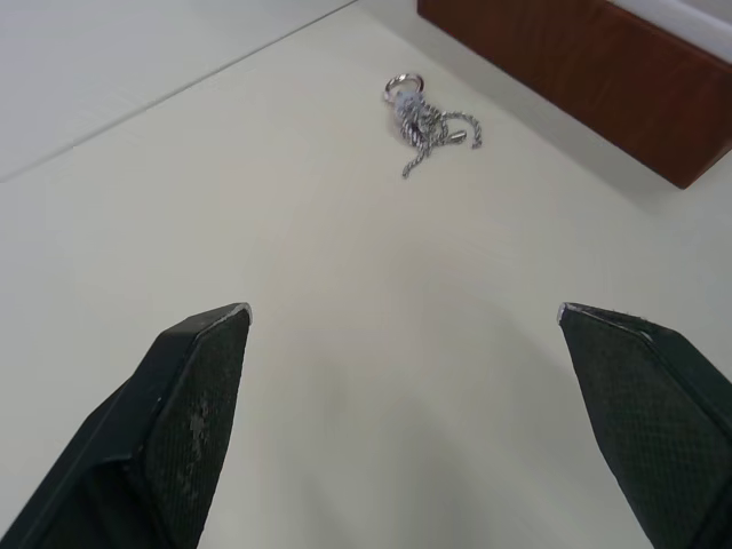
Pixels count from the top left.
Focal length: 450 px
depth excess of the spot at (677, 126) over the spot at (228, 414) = 92 mm
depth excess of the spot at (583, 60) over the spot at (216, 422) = 111 mm
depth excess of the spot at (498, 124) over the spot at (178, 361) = 152 mm
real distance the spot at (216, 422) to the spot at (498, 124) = 194 mm
